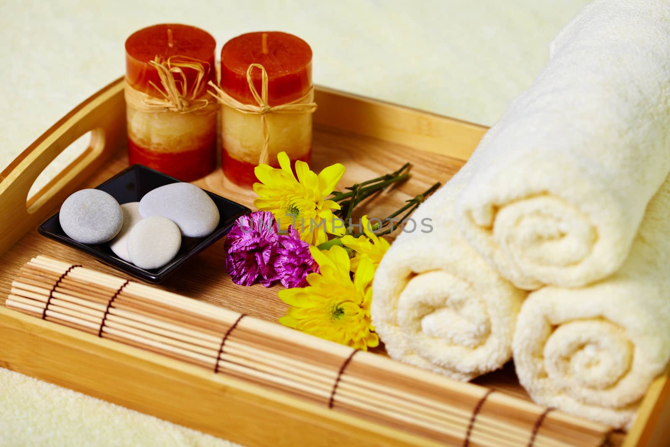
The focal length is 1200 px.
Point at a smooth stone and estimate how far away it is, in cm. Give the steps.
Location: (182, 207)
Edges: (145, 195), (217, 220)
Apparent size = √((217 − 145)² + (220 − 195)²) = 76 px
Physical size ≈ 4.7 cm
Depth = focal length × physical size ÷ apparent size = 1200 × 4.7 ÷ 76 = 74.2 cm
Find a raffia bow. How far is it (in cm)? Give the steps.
Location: (264, 105)
Edges: (209, 83), (313, 112)
Apparent size = √((313 − 209)² + (112 − 83)²) = 108 px
Physical size ≈ 7.0 cm
Depth = focal length × physical size ÷ apparent size = 1200 × 7.0 ÷ 108 = 77.8 cm
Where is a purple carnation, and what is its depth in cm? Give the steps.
Location: (253, 249)
Edges: (248, 285), (258, 211)
Apparent size = √((258 − 248)² + (285 − 211)²) = 75 px
Physical size ≈ 4.5 cm
Depth = focal length × physical size ÷ apparent size = 1200 × 4.5 ÷ 75 = 72.0 cm
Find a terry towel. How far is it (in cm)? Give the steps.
Location: (444, 298)
Edges: (417, 210), (467, 378)
Apparent size = √((467 − 417)² + (378 − 210)²) = 175 px
Physical size ≈ 9.4 cm
Depth = focal length × physical size ÷ apparent size = 1200 × 9.4 ÷ 175 = 64.5 cm
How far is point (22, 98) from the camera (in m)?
0.991
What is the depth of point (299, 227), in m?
0.730
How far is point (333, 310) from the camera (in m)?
0.685
